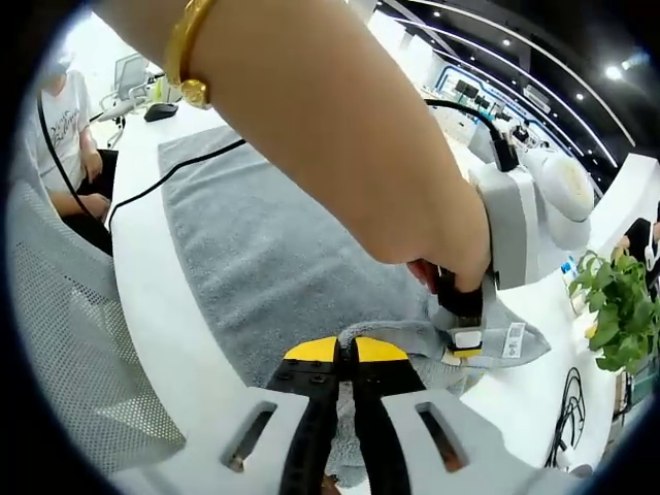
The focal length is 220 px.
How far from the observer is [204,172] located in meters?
0.259

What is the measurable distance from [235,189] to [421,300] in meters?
0.268

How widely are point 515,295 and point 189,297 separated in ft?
1.549

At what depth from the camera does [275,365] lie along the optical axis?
149mm

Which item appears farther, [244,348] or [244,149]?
[244,149]

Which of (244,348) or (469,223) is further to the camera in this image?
(244,348)

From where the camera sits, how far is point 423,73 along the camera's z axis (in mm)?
4408

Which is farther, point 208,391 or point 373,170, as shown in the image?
point 208,391

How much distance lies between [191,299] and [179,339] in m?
0.040

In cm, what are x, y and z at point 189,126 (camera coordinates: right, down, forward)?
(-32.3, -24.4, 33.3)

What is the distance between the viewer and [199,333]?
143 millimetres

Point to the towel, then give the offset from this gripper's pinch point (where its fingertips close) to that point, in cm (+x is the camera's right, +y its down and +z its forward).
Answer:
[268, 259], offset (-8.3, -3.6, 8.1)

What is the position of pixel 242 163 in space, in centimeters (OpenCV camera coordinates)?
(-14.8, -11.7, 29.3)

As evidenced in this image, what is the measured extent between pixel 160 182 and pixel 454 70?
7.275 meters

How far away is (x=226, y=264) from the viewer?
7.49 inches

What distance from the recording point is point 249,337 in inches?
6.16

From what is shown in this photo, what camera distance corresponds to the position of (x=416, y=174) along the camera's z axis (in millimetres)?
68

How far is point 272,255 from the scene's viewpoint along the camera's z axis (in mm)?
214
